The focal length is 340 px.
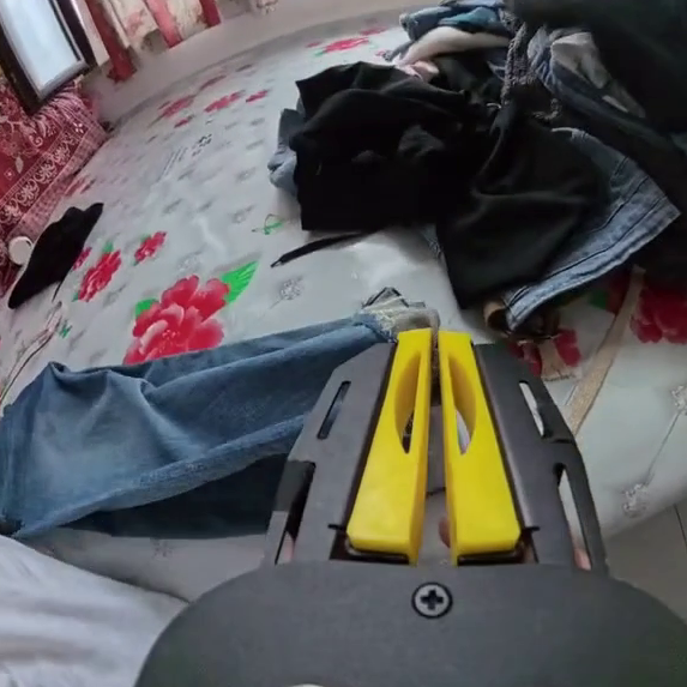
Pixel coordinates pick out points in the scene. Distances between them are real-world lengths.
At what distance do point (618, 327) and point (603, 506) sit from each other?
7.93 inches

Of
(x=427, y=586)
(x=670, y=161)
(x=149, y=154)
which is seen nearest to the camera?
(x=427, y=586)

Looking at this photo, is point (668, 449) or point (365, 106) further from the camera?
point (365, 106)

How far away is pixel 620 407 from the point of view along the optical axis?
0.849 feet

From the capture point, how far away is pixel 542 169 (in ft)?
1.026

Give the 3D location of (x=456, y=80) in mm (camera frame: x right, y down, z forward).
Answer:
(155, -417, 417)

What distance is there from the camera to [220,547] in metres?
0.315

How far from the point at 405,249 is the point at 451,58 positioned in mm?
370

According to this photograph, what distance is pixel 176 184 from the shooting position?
2.508 feet

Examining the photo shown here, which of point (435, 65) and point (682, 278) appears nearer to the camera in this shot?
point (682, 278)

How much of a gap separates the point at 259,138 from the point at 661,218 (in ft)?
2.767

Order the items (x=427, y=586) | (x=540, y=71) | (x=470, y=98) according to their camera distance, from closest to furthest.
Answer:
(x=427, y=586)
(x=540, y=71)
(x=470, y=98)

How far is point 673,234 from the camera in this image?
231 mm

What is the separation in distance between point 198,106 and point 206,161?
643 mm

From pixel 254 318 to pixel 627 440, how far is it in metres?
0.462

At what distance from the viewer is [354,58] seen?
3.169 feet

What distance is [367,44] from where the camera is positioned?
40.84 inches

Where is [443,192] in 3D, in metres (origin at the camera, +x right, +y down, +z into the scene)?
(0.118, -0.190, 0.384)

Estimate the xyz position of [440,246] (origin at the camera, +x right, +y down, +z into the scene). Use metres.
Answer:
(0.117, -0.121, 0.393)

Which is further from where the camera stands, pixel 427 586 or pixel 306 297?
pixel 306 297

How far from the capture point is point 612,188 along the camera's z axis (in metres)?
0.271

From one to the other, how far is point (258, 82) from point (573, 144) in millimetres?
1251

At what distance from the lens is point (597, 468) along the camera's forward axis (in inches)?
9.53
